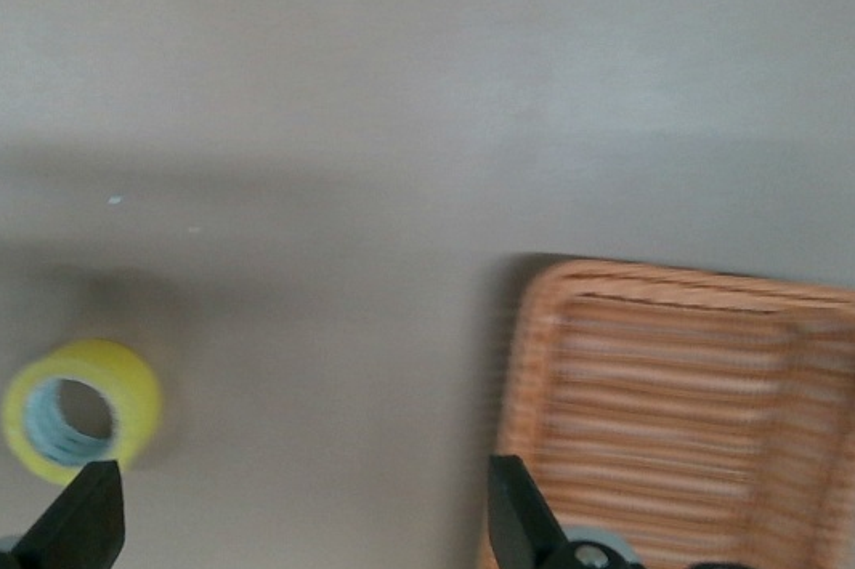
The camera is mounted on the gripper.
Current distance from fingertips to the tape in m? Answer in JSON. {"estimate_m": 0.420}
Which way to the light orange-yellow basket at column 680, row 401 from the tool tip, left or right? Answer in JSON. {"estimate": "right"}
